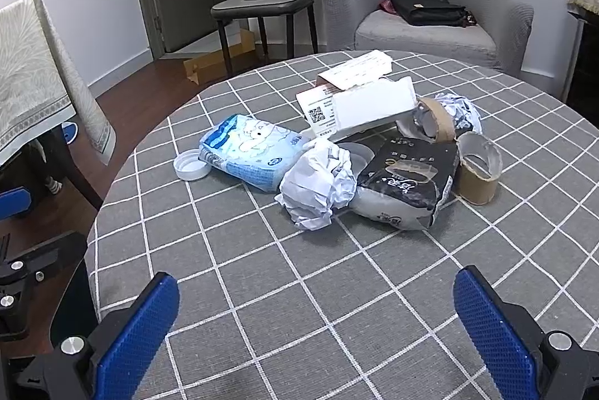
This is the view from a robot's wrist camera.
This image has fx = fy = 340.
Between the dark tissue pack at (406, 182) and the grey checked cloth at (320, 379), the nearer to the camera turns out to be the grey checked cloth.
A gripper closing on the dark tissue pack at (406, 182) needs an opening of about 5.5 centimeters.
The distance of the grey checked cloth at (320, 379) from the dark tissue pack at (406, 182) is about 11.8 centimeters.
